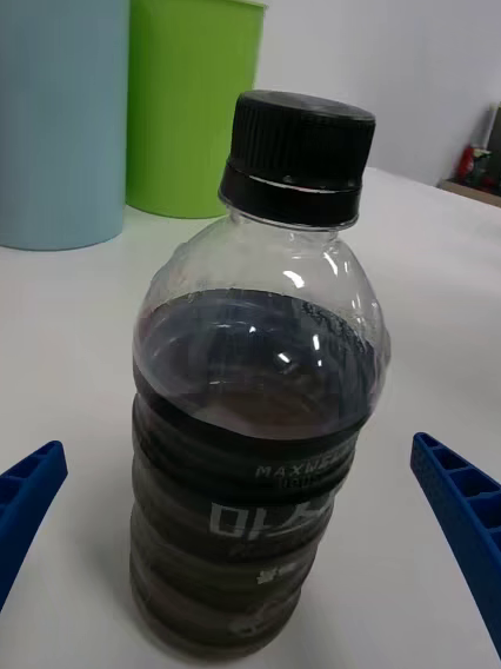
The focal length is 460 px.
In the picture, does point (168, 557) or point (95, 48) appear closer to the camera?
point (168, 557)

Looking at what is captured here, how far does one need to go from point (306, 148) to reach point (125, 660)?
177 millimetres

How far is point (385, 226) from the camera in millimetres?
604

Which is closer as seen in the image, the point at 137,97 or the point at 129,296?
the point at 129,296

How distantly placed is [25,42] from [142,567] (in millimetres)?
359

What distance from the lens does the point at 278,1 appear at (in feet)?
2.101

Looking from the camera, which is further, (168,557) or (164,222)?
(164,222)

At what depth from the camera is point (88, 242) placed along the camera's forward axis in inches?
17.08

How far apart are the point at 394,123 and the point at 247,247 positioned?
3.547 feet

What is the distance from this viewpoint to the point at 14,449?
0.231 metres

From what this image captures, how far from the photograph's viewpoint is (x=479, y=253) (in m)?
0.566

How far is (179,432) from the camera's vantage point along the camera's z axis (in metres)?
0.110

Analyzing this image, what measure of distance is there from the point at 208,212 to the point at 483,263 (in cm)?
32.8

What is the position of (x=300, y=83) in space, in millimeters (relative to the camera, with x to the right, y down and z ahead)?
(83, -417, 752)

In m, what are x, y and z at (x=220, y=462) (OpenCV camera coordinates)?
(-0.007, 0.030, 0.109)

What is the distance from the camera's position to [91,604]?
17.7 cm

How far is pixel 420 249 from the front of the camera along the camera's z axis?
551mm

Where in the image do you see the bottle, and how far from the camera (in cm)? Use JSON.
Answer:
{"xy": [261, 414], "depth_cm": 10.1}
